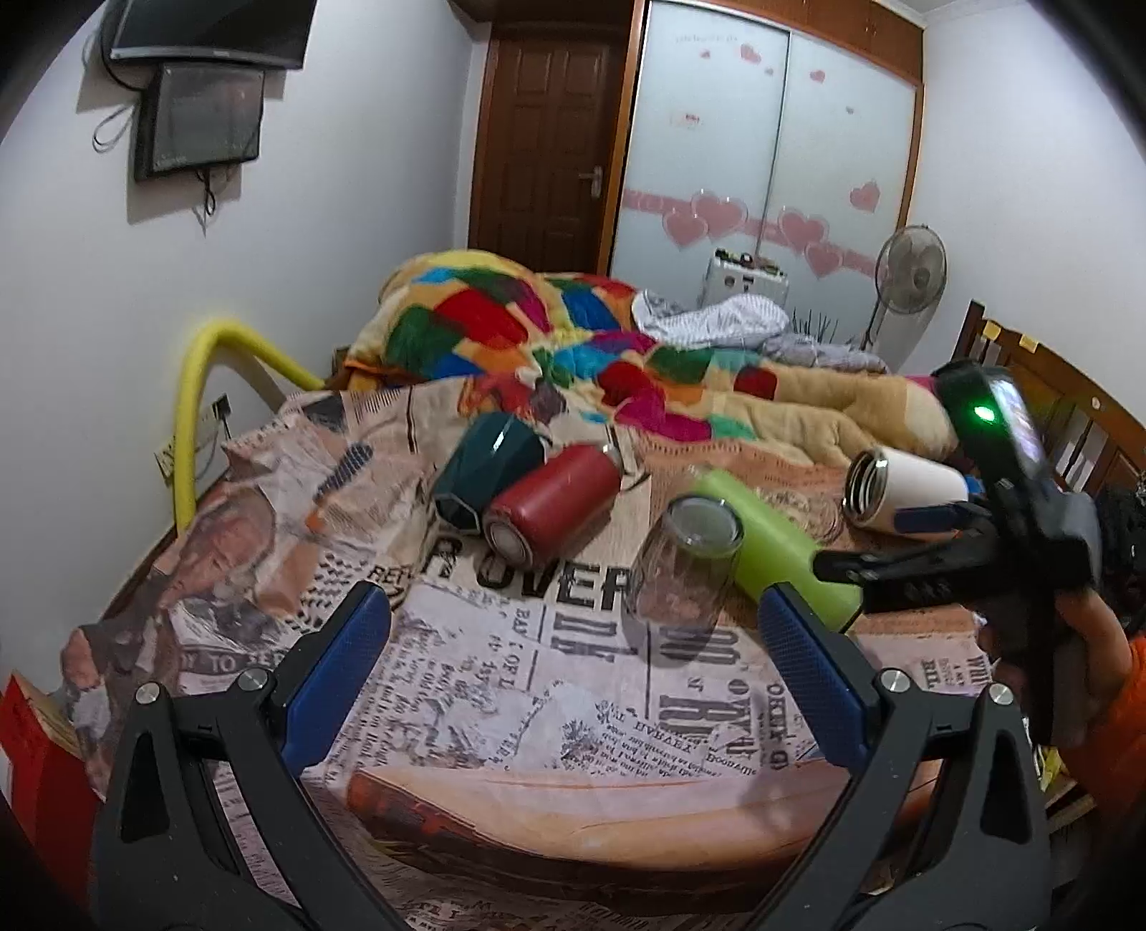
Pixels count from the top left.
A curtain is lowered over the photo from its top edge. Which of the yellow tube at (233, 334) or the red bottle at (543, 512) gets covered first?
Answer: the yellow tube
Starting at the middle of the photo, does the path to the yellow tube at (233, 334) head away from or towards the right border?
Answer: away from
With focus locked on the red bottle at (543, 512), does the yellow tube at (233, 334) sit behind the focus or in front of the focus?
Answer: behind the focus
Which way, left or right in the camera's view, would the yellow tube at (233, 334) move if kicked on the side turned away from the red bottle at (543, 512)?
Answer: right
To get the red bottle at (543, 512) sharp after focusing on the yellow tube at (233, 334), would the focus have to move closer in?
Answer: yes
